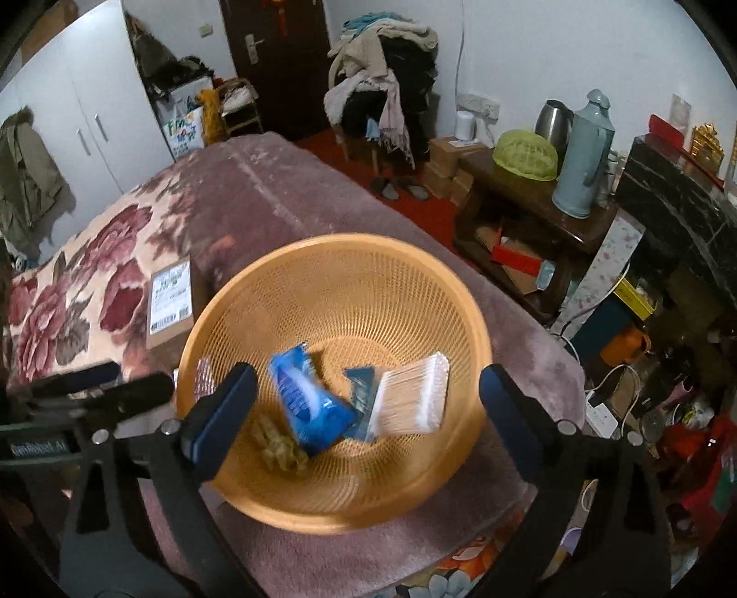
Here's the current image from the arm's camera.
What's the camera's distance to the basket near [465, 295], in millimetres? Digits only. Answer: 220
What's the camera's distance to the spot at pixel [372, 212], in millimetres? Digits only. Answer: 514
What's the camera's distance to the spot at pixel [342, 158], in millimetres? Digits only. Answer: 1798
What's the camera's distance to the spot at pixel [491, 452], in millimetres? Digits only. Answer: 231
What's the camera's distance to the spot at pixel [268, 297], in millimetres? Digits only. Answer: 308
